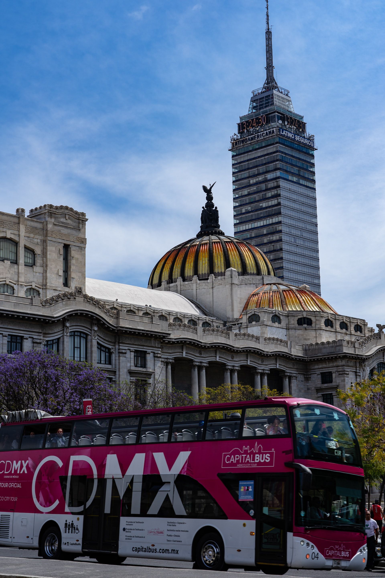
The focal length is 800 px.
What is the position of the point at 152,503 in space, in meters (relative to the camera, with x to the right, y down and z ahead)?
(-1.09, 5.91, 22.09)

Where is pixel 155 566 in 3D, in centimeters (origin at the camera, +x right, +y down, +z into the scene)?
(-107, 797, 2300)

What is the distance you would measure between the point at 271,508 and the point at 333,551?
1.80 meters

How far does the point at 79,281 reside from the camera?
71.3 m

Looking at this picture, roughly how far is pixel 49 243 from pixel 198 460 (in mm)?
50175

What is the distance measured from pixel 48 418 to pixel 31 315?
35469 mm

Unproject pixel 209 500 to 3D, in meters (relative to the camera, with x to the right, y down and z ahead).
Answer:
(0.45, 5.50, 20.81)

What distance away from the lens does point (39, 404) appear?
4941 cm

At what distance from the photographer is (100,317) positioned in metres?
65.2

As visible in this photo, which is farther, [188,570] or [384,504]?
[384,504]

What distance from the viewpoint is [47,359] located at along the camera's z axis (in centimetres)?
5328

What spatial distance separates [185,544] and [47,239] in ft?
166

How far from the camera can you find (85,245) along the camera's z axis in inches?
2827

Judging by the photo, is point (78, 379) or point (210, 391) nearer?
point (78, 379)

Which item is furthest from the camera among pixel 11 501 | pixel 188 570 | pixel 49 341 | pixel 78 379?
pixel 49 341

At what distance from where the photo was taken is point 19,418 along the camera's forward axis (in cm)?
2686

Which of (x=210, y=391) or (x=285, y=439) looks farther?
(x=210, y=391)

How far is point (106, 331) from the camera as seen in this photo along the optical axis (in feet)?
220

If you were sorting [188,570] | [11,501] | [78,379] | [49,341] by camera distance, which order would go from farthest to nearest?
[49,341] → [78,379] → [11,501] → [188,570]

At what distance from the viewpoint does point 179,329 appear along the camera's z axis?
77625 mm

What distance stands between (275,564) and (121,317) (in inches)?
1958

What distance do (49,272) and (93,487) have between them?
154 ft

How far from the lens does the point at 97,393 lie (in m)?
52.8
